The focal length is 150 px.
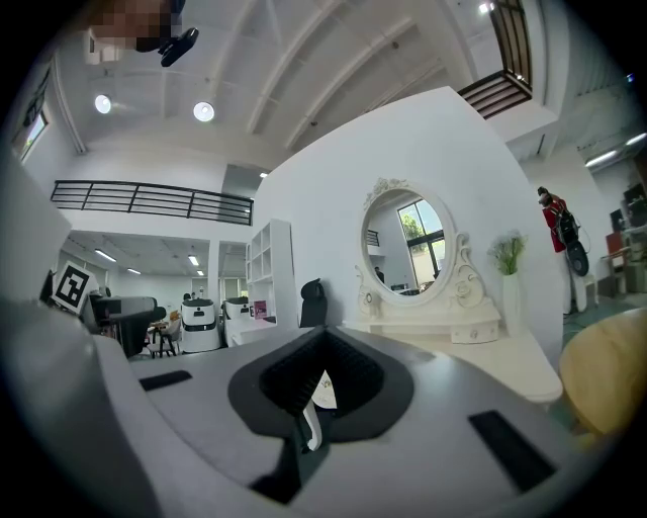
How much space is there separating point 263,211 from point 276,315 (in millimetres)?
2215

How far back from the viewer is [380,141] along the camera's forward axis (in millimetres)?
849

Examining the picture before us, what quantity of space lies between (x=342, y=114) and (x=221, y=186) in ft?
13.995

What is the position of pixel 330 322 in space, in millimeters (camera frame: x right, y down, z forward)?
(35, 559, 1182)

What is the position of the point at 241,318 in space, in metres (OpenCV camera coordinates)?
(-1.341, 1.022, 2.137)

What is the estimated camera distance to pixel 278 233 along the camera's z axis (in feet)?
5.554

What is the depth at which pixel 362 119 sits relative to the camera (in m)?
0.991

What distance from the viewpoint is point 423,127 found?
24.56 inches

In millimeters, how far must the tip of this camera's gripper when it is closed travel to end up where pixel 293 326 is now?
1597

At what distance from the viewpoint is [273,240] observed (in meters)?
1.621

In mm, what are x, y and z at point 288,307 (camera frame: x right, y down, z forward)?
(-389, 559, 1528)

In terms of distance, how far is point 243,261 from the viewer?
4.579 metres

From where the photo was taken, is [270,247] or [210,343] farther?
[210,343]

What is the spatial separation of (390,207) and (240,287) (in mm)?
5778

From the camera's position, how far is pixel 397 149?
0.754 metres

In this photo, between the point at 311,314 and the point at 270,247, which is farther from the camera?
the point at 270,247

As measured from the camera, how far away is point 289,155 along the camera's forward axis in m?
5.332

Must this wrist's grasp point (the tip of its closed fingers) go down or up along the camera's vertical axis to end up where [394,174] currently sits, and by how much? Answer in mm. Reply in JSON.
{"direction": "up", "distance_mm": 505}

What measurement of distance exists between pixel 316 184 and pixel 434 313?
137.4 cm

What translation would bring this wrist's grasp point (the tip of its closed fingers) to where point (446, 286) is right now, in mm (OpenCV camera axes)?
(523, 89, 442)

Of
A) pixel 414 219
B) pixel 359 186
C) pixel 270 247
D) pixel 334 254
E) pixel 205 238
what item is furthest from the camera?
pixel 205 238

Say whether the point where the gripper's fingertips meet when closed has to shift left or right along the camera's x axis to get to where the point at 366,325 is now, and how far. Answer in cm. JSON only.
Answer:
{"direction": "right", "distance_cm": 21.5}

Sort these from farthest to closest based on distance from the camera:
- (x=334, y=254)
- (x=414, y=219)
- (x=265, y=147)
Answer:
(x=265, y=147) → (x=334, y=254) → (x=414, y=219)

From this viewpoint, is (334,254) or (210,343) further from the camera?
(210,343)

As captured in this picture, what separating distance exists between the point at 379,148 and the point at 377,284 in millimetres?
868

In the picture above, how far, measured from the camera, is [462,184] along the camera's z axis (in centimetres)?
50.8

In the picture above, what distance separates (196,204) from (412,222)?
4358 millimetres
